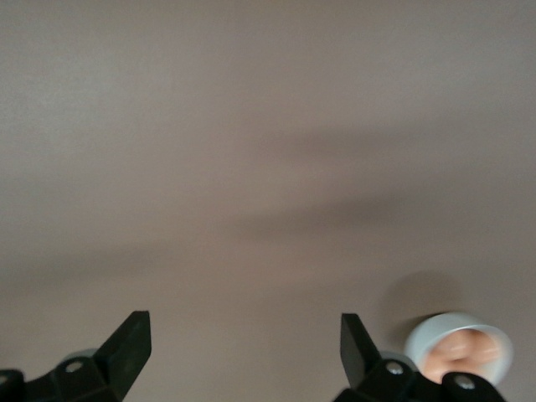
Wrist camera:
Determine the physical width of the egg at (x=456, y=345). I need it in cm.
I'd estimate 3.1 cm.

